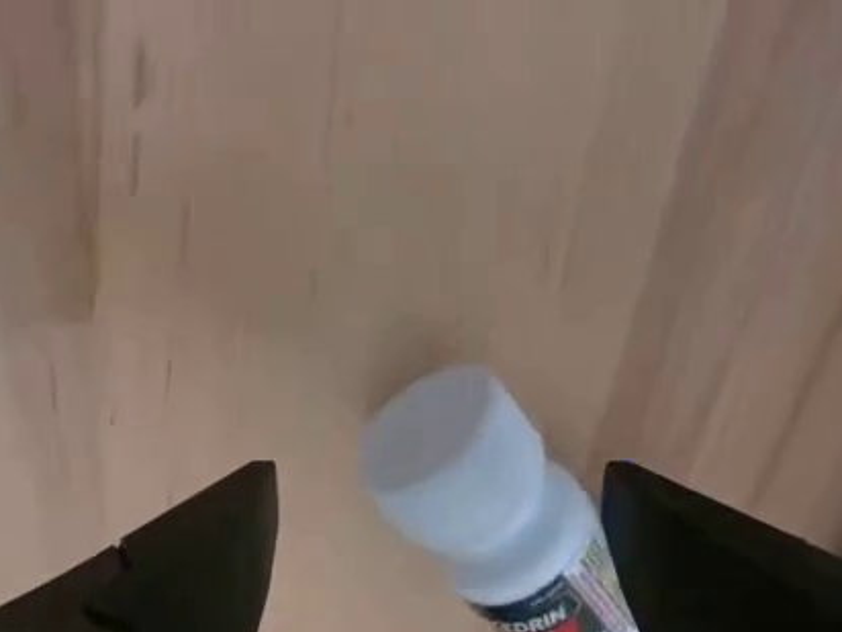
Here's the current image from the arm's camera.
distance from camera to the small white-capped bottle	12.7 cm
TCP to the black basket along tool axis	not in the image
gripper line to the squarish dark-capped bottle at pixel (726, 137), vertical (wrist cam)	not in the image
